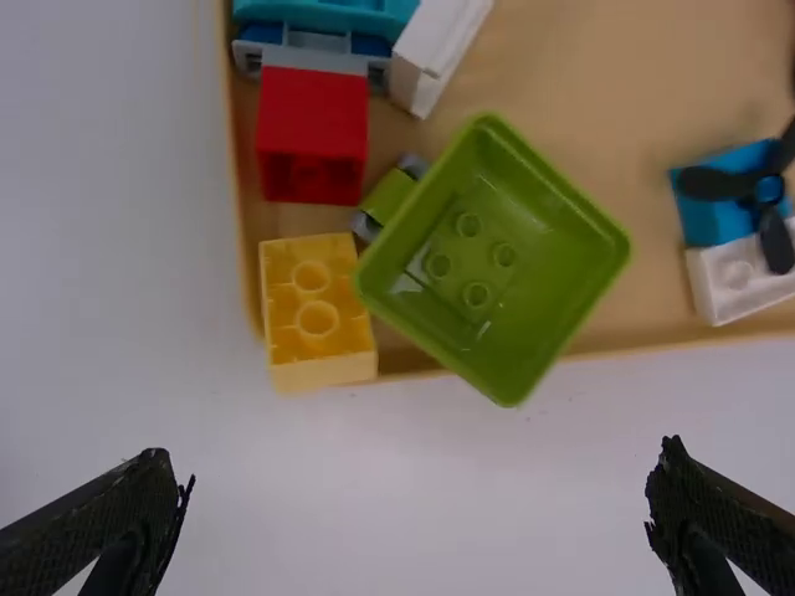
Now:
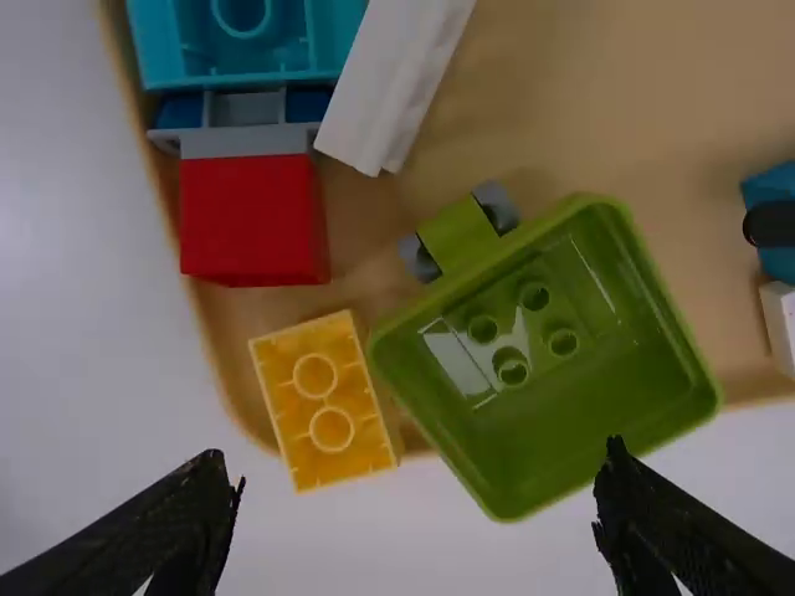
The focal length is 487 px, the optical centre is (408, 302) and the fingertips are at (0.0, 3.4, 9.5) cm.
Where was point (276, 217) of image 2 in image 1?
[338, 118]
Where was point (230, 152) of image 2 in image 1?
[304, 66]
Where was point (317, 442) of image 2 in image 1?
[301, 329]
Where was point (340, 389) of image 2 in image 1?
[332, 291]
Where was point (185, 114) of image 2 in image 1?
[267, 35]
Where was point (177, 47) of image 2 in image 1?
out of view
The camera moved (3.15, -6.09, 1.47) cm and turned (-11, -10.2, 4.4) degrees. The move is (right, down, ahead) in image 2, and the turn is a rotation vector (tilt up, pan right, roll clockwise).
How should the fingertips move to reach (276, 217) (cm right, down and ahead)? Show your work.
Same point in image 1: (338, 118)
Lens distortion: small
Corrected for the turn = (338, 118) rotated by (11, 10.2, -4.4) degrees = (404, 8)
Disparity in y = 8 − 217 = -209 px
Pixels from centre = 8 − 302 = -294 px
Depth = (focal length × move down − pixels from centre × move ahead) ÷ disparity = (487 × (-6.09) − (-294) × 1.47) ÷ (-209) = (-2965.83 − (-432.18)) ÷ (-209) = -2533.65 ÷ (-209) = 12.1 cm
Right of the camera = (x − centre x) × depth ÷ focal length = (276 − 408) × 12.1 ÷ 487 = -3.3 cm
Down from the camera = (y − centre y) × depth ÷ focal length = (217 − 302) × 12.1 ÷ 487 = -2.1 cm
From the fingertips = (right, down, depth) − fingertips = (-3.3, -2.1, 12.1) − (0.0, 3.4, 9.5) = (-3.3, -5.5, 2.6) cm
Would the fingertips close on that exact spot? no
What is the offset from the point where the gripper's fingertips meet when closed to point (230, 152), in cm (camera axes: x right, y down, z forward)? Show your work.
Same point in image 1: (304, 66)
Lens distortion: small
Corrected for the turn = (304, 66) rotated by (11, 10.2, -4.4) degrees = (362, -48)
Disparity in y = -48 − 152 = -200 px
Pixels from centre = -48 − 302 = -350 px
Depth = (focal length × move down − pixels from centre × move ahead) ÷ disparity = (487 × (-6.09) − (-350) × 1.47) ÷ (-200) = (-2965.83 − (-514.5)) ÷ (-200) = -2451.33 ÷ (-200) = 12.3 cm
Right of the camera = (x − centre x) × depth ÷ focal length = (230 − 408) × 12.3 ÷ 487 = -4.5 cm
Down from the camera = (y − centre y) × depth ÷ focal length = (152 − 302) × 12.3 ÷ 487 = -3.8 cm
From the fingertips = (right, down, depth) − fingertips = (-4.5, -3.8, 12.3) − (0.0, 3.4, 9.5) = (-4.5, -7.2, 2.8) cm
Would the fingertips close on that exact spot? no
